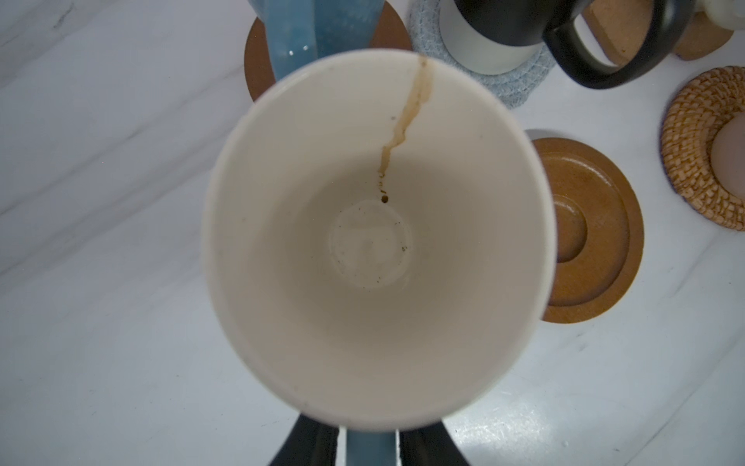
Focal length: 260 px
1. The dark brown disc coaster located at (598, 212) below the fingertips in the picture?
No.
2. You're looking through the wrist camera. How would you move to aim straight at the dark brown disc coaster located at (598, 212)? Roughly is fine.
Right: 0.15 m; up: 0.02 m.
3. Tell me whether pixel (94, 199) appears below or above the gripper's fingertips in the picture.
Above.
